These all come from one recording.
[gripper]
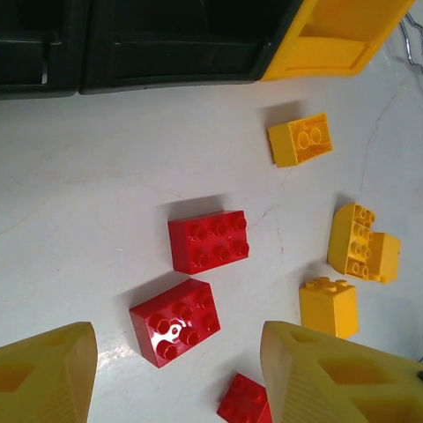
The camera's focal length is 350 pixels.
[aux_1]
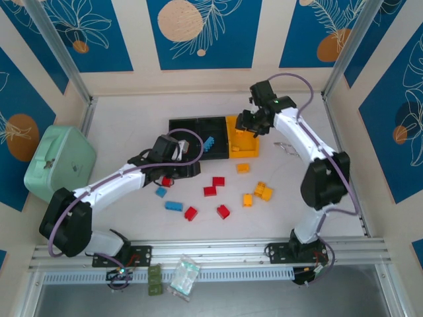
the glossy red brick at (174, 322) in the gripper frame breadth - 0.035 m
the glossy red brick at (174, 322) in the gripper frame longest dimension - 0.050 m
